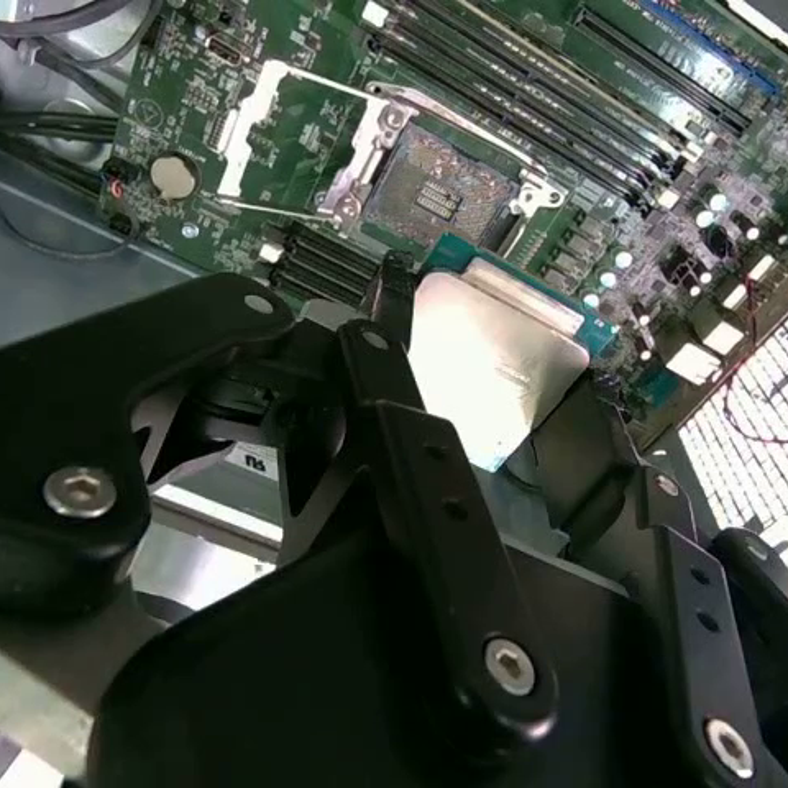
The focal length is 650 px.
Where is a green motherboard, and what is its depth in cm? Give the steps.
Location: (618, 146)
Opposite edges: (102, 207), (787, 207)
Span in the image = 787 − 102 = 685 px
True span ≈ 32.8 cm
Distance = focal length × true span ÷ span in the image = 650 × 32.8 ÷ 685 = 31.1 cm
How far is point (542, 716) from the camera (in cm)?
5.9
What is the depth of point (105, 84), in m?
0.30
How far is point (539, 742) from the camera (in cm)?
6.3
